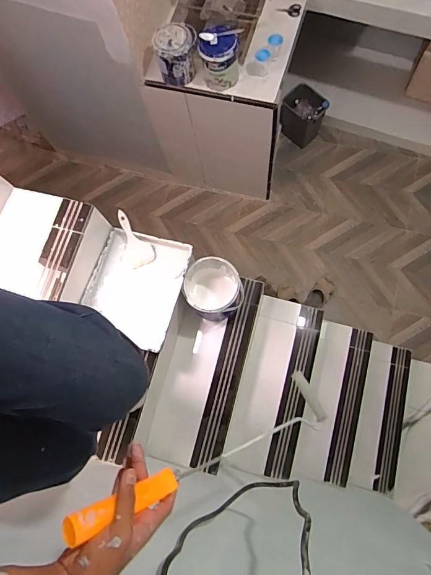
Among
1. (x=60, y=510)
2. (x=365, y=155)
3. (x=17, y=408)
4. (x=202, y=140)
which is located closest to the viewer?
(x=17, y=408)

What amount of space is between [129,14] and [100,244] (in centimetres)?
99.6

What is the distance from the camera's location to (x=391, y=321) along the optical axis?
2.16 m

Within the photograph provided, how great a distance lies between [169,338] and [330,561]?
0.82 meters

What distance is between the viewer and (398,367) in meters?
1.90

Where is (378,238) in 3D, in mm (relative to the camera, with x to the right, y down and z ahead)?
(1052, -315, 2311)

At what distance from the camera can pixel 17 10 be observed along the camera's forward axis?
151.0 centimetres

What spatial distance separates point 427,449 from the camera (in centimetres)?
191.0

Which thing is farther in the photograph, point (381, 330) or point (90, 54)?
point (381, 330)

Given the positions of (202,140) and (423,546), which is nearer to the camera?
(423,546)

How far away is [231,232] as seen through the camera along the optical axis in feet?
7.89

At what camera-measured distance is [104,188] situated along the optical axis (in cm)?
261.1

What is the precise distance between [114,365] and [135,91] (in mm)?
1723

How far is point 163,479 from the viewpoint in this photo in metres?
0.45

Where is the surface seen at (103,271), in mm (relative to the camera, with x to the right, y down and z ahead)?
(-365, -51, 1160)

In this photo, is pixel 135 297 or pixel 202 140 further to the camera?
pixel 202 140

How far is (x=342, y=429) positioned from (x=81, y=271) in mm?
1345

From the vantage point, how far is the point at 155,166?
2491mm

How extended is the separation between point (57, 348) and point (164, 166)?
2.25 metres

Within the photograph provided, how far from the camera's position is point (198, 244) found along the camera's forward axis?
240.6 centimetres

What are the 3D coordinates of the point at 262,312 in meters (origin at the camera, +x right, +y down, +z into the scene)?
(0.209, 0.111, 1.573)

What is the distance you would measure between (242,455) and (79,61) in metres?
1.91

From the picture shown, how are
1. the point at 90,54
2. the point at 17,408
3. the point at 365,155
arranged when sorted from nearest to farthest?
the point at 17,408, the point at 90,54, the point at 365,155
